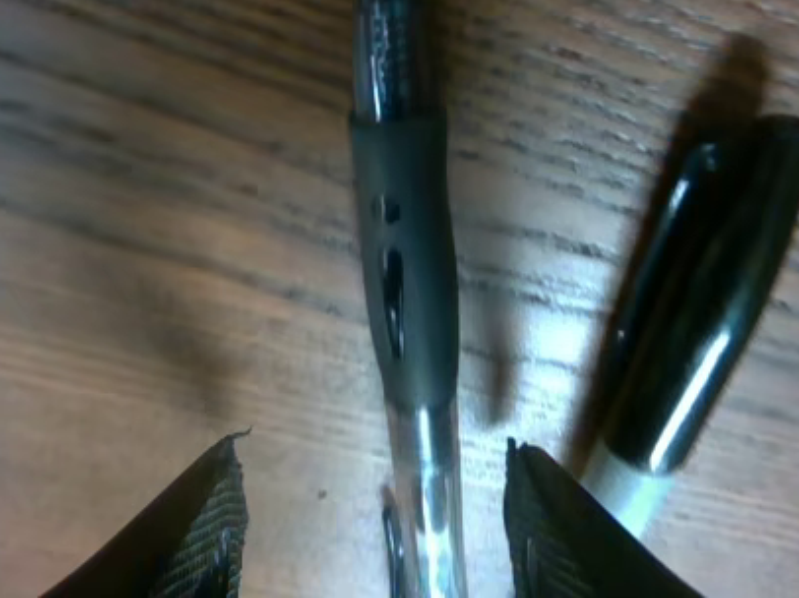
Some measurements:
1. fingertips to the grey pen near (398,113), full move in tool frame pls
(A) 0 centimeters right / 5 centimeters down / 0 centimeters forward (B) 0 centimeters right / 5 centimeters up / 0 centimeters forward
B
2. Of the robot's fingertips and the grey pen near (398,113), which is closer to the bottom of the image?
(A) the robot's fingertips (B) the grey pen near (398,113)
A
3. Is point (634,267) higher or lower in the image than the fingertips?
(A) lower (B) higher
B
